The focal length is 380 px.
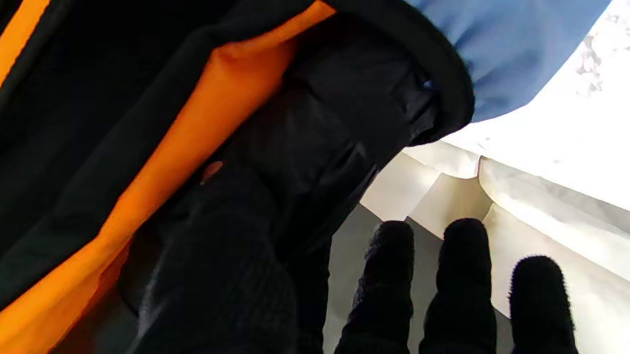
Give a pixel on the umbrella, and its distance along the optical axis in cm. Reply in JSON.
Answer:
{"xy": [334, 126], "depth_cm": 9.8}

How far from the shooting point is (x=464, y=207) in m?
0.668

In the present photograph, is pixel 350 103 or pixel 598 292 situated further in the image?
pixel 598 292

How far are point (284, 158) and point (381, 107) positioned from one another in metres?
0.028

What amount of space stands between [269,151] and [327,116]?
1.7 cm

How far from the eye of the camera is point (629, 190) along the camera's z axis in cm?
29.6

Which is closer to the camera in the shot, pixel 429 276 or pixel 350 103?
pixel 350 103

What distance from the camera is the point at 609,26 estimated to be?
0.591 feet

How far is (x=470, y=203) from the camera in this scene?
26.14 inches

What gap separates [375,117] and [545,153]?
12.52 inches

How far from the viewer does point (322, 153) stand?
0.099 m

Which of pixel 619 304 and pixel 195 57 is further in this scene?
pixel 619 304

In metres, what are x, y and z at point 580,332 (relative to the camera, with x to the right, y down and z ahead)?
(0.362, 0.211, 0.476)

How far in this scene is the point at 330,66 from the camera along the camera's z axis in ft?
0.332

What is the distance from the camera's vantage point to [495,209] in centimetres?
62.9

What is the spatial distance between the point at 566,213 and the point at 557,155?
266 millimetres

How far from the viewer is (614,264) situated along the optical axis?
47.5 cm

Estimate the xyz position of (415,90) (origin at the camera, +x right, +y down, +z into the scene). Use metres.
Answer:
(0.027, -0.023, 0.100)
